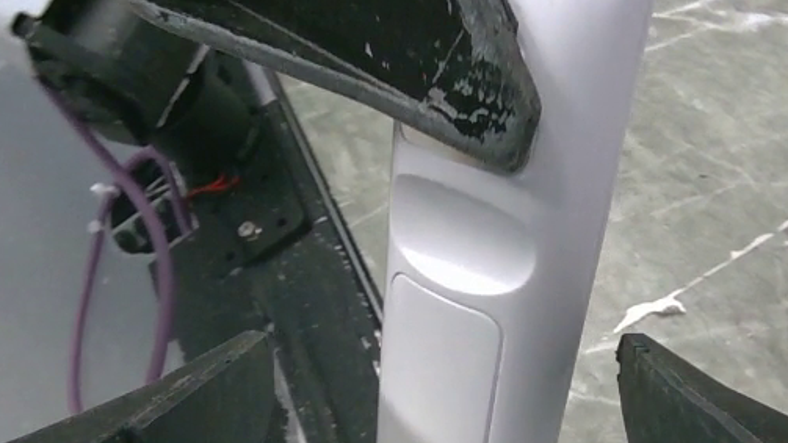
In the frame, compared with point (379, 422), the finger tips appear higher.
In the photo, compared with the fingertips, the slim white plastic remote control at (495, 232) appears higher.
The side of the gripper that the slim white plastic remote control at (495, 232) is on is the right.
